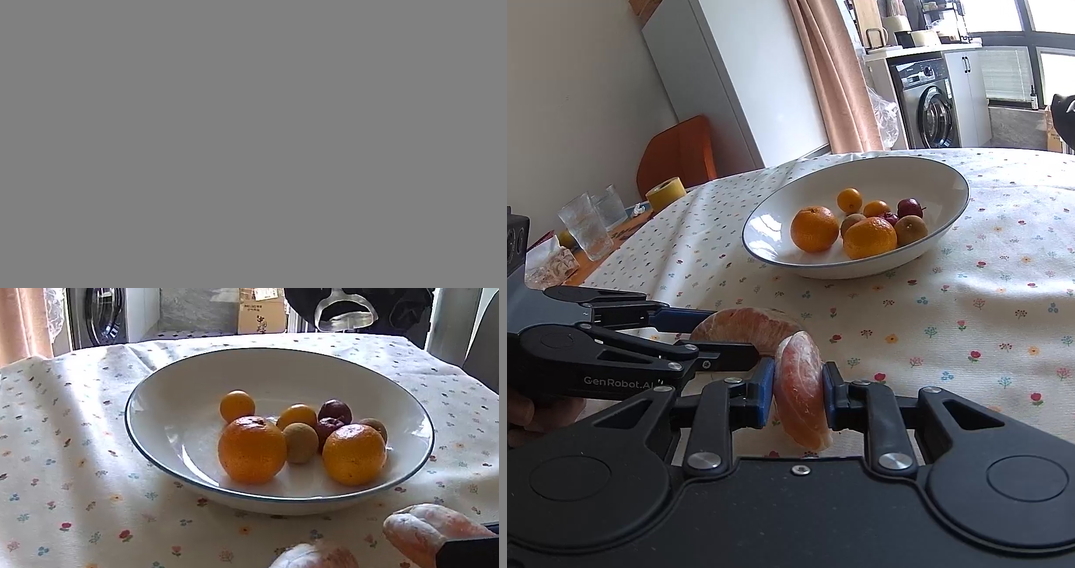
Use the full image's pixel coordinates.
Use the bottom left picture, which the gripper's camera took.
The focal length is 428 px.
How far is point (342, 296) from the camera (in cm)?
113.1
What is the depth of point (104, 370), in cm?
39.7
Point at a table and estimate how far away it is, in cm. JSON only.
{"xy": [9, 519], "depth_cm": 21.9}
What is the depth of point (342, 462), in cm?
25.0
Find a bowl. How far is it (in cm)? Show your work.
Location: (416, 450)
Opposite edges: (124, 418), (433, 445)
Apparent size = sqrt((433 - 124)^2 + (445 - 418)^2) = 310 px
Real size: about 19.3 cm
Depth = focal length * real size / apparent size = 428 * 19.3 / 310 = 26.6 cm
